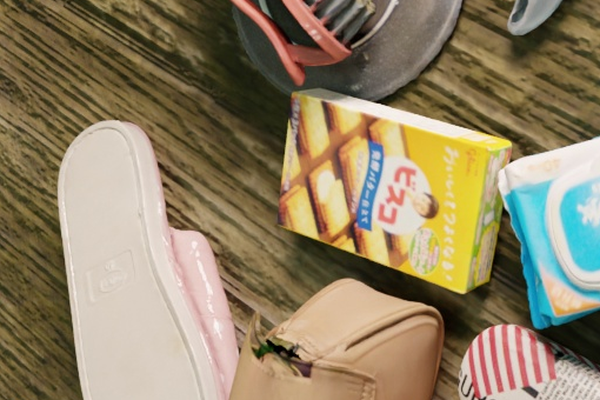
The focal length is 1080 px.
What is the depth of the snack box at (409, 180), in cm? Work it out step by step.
Endpoints: (283, 160), (501, 221)
True size: about 13.3 cm
Size in the image = sqrt((501 - 283)^2 + (221 - 160)^2) = 226 px
Distance = focal length * true size / size in the image = 1080 * 13.3 / 226 = 63.6 cm
